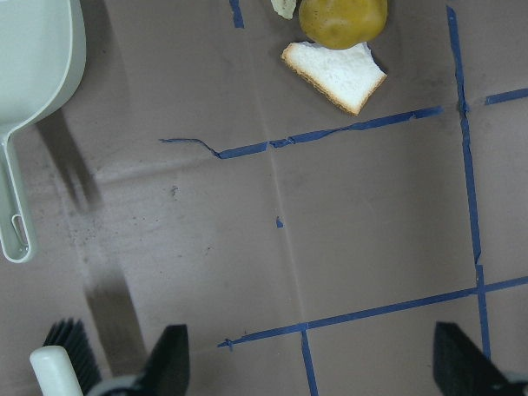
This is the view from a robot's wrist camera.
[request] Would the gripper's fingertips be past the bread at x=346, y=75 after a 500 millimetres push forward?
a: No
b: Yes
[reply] b: Yes
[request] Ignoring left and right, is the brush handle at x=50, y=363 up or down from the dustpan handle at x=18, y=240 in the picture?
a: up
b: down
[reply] b: down
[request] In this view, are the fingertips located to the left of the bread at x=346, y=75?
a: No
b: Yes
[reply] b: Yes
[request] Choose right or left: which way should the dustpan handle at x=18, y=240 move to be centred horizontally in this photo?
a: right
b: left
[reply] a: right
